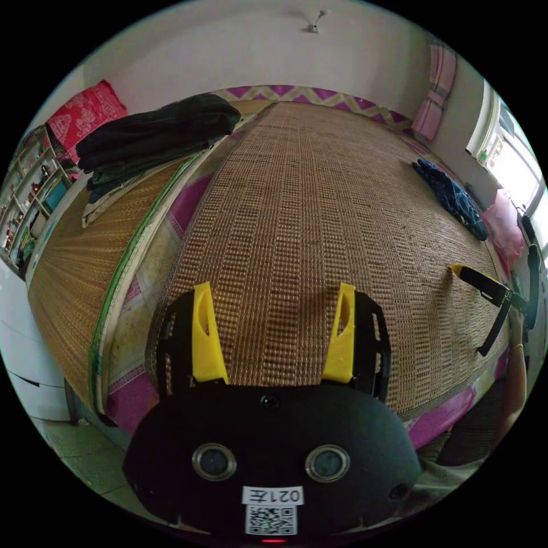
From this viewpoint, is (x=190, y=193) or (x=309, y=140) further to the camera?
(x=309, y=140)

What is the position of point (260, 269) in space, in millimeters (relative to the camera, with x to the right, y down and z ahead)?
(-21, -13, 211)

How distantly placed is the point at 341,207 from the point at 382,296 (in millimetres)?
177

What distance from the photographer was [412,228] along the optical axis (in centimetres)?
26.6

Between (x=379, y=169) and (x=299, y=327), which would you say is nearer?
(x=299, y=327)

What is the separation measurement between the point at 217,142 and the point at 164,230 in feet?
1.065

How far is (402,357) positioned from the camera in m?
0.164

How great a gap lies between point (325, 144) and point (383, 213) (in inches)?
13.92

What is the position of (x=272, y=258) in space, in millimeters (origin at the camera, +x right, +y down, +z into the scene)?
(-5, -29, 218)

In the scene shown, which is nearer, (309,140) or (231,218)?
(231,218)

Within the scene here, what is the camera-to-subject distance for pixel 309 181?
0.303 metres

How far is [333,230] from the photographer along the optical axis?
245 millimetres

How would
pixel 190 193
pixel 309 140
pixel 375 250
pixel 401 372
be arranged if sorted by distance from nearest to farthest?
pixel 401 372 → pixel 375 250 → pixel 190 193 → pixel 309 140

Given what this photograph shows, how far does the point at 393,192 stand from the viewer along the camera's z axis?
319mm

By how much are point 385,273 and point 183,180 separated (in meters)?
0.459

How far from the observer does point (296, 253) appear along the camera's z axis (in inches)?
8.77

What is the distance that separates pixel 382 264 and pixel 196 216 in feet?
1.044

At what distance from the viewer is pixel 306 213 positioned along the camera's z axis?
0.849 feet

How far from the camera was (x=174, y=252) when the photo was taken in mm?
240

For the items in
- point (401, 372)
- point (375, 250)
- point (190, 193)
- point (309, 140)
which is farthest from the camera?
point (309, 140)

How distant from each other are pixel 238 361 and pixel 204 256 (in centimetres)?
14.6

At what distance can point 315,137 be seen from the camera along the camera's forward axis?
1.486 feet

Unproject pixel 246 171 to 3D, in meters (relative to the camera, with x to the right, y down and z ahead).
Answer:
(-0.067, -0.239, 0.310)
